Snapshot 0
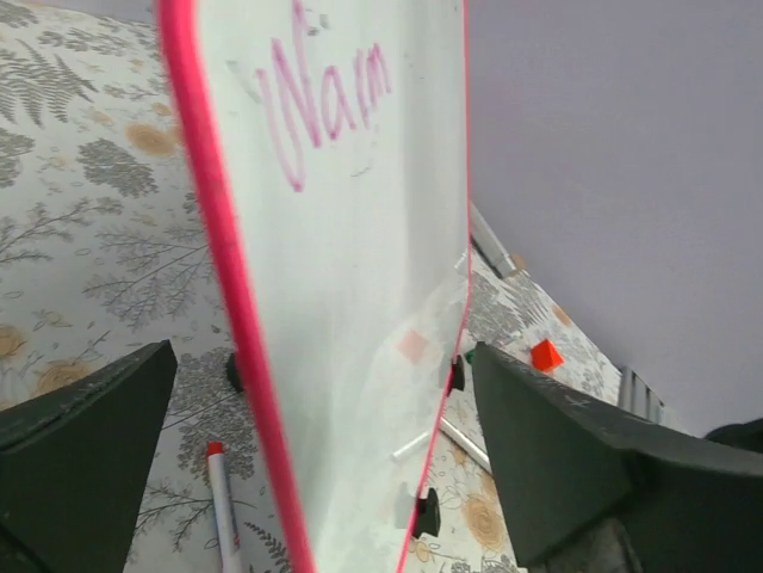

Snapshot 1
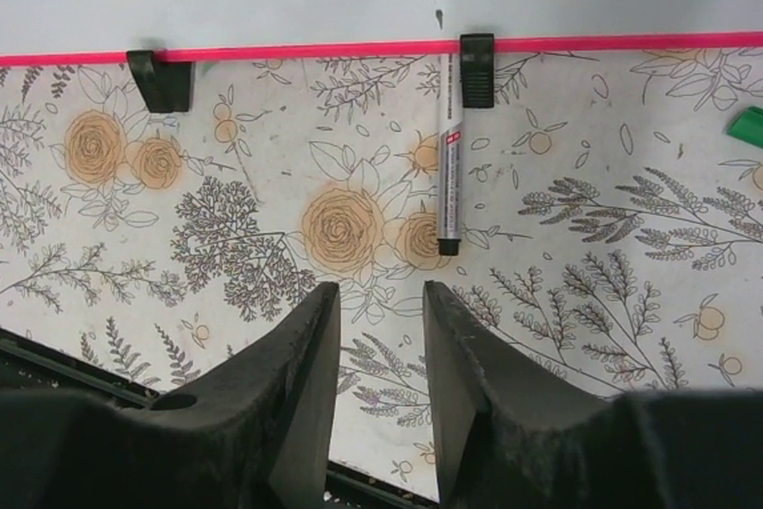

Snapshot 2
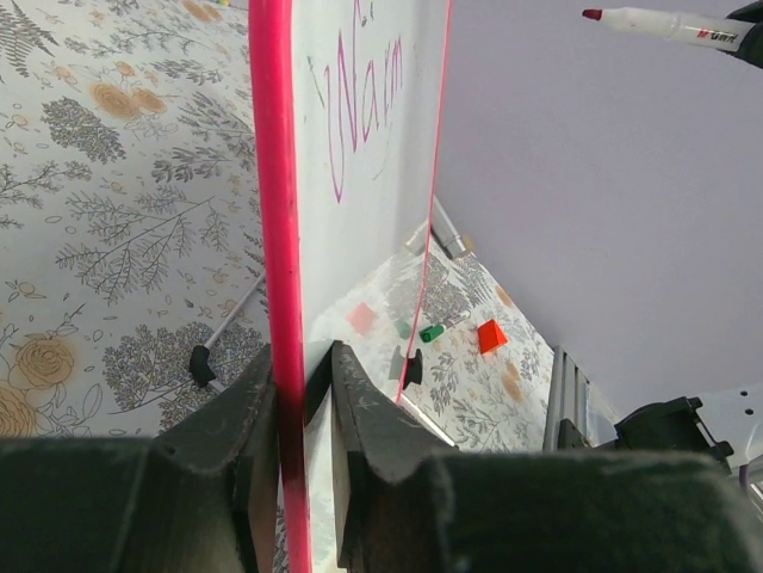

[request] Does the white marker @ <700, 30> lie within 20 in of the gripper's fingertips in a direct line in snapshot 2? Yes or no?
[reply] Yes.
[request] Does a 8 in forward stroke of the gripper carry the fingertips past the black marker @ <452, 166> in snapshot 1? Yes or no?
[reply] Yes.
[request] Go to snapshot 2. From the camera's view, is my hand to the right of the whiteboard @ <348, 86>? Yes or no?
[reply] No.
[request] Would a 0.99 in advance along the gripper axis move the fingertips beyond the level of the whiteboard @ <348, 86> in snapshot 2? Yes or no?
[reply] No.
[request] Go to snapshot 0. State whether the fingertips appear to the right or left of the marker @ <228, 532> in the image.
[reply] Right.
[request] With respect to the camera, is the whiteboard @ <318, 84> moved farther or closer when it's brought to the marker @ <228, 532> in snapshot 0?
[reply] Farther.
